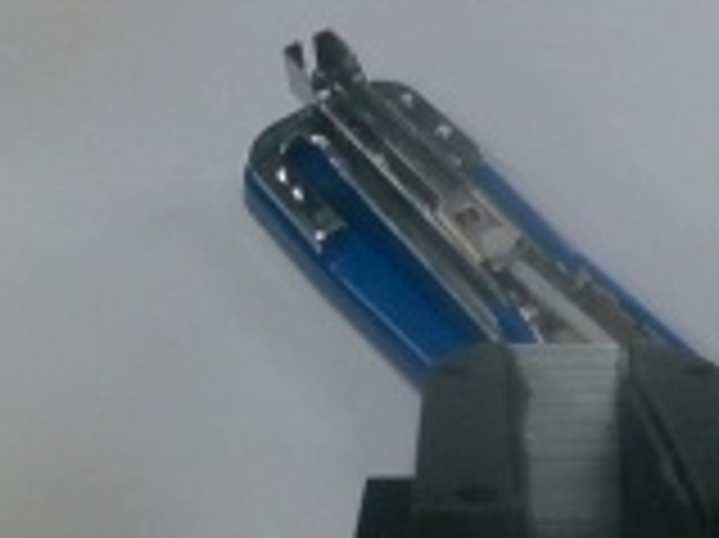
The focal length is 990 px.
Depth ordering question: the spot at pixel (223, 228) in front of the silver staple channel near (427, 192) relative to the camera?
No
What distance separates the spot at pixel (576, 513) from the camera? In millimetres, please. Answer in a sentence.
The spot at pixel (576, 513) appears at a camera distance of 95 mm.
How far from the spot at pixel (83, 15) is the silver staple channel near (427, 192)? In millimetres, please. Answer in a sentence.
distance from the silver staple channel near (427, 192) to the spot at pixel (83, 15) is roughly 177 mm
